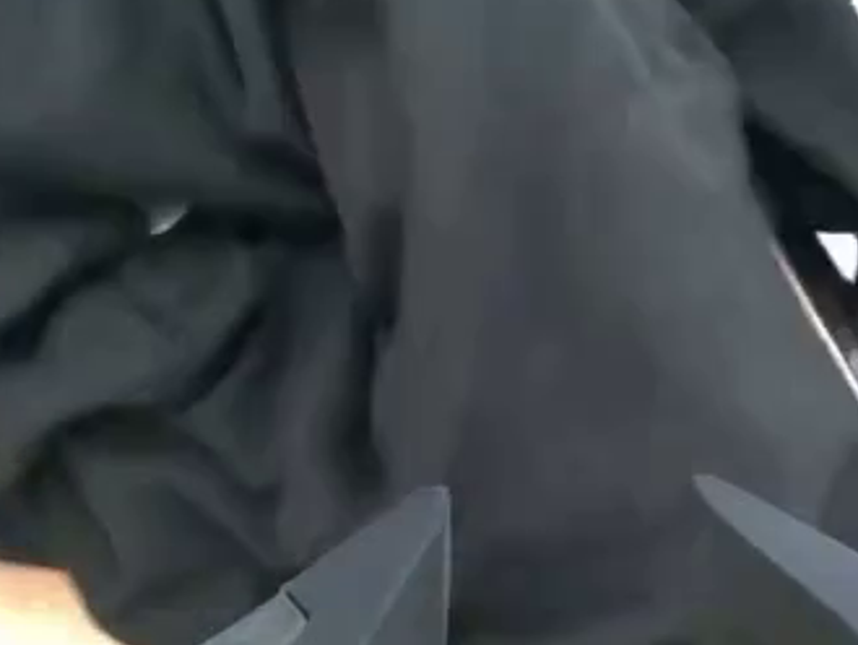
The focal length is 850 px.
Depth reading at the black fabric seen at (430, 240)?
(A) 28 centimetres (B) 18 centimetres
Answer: B
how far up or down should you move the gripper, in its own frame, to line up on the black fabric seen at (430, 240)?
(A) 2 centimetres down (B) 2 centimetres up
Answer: B
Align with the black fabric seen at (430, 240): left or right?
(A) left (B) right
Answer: A
